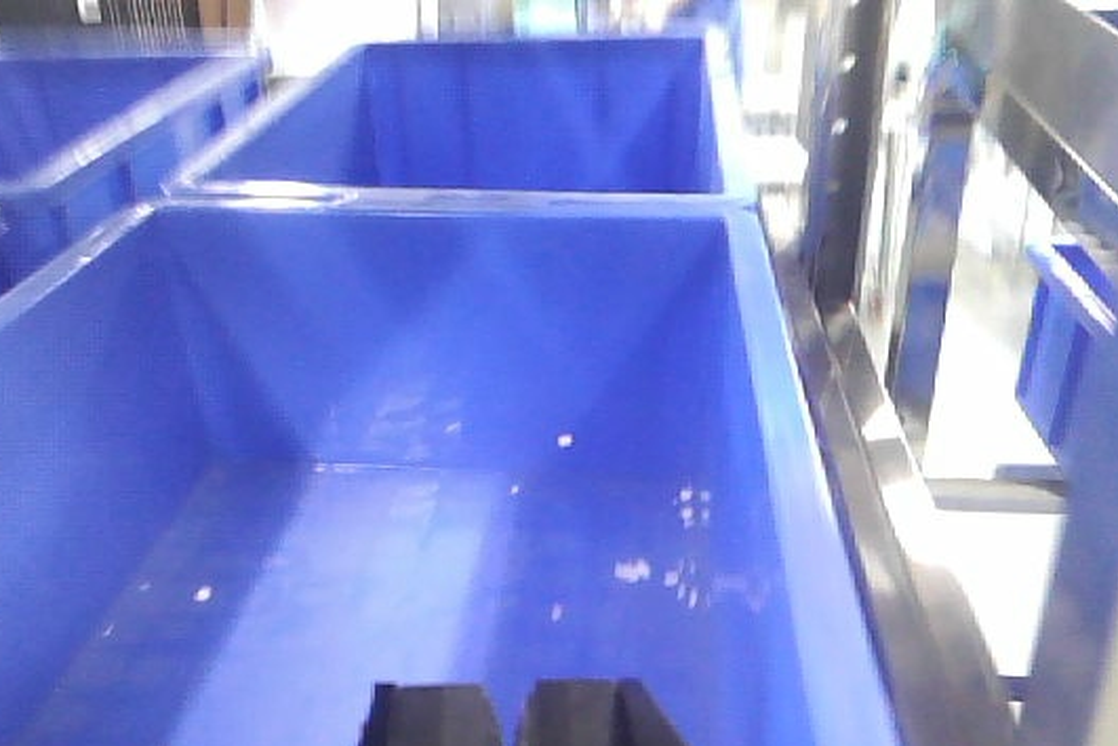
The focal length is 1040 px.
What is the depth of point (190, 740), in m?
0.463
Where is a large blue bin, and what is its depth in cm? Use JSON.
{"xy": [257, 464], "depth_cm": 65.9}
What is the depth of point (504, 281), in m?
0.586
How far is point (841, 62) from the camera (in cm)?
83.4
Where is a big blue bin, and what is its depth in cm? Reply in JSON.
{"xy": [518, 114], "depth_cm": 102.6}
